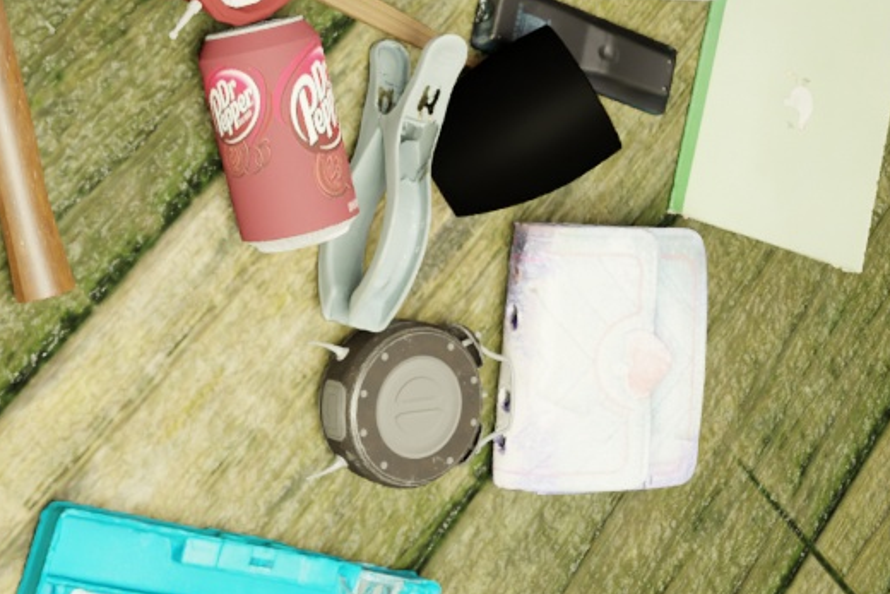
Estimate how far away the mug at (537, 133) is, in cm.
89.4
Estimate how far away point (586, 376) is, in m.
0.901
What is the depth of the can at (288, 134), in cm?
81.3
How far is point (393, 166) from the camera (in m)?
0.844
